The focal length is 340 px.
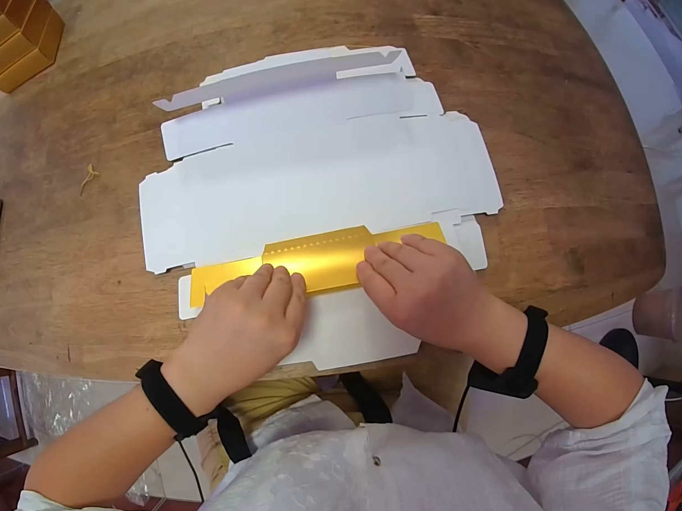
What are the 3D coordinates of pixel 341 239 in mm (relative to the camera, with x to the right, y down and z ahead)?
(0, -16, 337)

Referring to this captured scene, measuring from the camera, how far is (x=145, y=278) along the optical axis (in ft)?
1.073

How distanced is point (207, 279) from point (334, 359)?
0.146 m

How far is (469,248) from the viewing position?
13.59 inches

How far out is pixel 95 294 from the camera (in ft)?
1.055

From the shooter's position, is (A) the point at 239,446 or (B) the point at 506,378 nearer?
(B) the point at 506,378

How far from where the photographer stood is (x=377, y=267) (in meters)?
0.290

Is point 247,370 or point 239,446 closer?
point 247,370

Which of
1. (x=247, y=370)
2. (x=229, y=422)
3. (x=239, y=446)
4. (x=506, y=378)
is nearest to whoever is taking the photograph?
(x=247, y=370)

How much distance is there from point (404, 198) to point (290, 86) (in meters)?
0.175

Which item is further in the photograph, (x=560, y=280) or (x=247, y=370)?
(x=560, y=280)

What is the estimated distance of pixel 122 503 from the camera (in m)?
0.766

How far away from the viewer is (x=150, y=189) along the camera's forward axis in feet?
1.094

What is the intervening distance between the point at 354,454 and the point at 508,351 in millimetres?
153

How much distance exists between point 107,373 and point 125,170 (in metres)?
0.248

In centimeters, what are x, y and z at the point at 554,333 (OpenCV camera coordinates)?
(18.7, 6.3, 24.8)

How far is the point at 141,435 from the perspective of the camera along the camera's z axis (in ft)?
0.647

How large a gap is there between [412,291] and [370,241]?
0.315 feet

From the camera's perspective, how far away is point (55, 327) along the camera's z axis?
310 mm

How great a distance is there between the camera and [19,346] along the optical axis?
299mm

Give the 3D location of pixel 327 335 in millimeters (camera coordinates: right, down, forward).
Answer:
(-12, 76, 322)

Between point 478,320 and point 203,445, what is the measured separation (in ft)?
1.517

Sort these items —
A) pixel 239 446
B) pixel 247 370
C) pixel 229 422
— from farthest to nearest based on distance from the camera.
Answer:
1. pixel 229 422
2. pixel 239 446
3. pixel 247 370
